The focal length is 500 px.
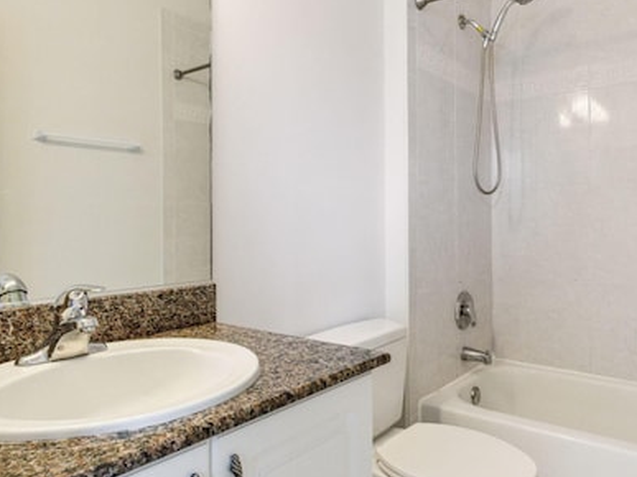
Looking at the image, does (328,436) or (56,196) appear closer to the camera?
(328,436)

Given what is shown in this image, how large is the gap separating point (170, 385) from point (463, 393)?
1349mm

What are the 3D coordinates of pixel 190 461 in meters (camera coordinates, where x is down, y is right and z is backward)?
(0.29, -0.16, -0.69)

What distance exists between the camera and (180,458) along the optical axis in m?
0.68

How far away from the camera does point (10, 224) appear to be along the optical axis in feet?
3.42

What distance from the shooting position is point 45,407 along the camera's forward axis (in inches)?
36.2

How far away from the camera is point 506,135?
228cm

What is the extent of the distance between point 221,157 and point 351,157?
52 centimetres

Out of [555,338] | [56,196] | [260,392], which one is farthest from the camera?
[555,338]

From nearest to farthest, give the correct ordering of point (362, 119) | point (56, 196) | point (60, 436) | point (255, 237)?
point (60, 436) → point (56, 196) → point (255, 237) → point (362, 119)

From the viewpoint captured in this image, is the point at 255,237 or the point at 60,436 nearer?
the point at 60,436

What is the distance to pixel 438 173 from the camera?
6.41 feet

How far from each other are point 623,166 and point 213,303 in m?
1.75

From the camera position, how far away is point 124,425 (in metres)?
0.67

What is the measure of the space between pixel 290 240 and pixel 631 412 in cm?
158

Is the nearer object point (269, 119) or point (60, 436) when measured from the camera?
point (60, 436)

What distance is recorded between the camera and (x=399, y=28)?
1795mm

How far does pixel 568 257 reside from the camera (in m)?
2.12

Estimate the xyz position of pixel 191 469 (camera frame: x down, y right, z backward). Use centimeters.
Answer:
(30, -16, -69)

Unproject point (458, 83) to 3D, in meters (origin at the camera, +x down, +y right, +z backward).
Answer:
(-0.68, 0.62, -2.07)

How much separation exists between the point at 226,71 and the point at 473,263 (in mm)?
1403

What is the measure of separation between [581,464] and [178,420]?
1.36m

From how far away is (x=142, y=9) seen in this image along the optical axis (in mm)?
1208
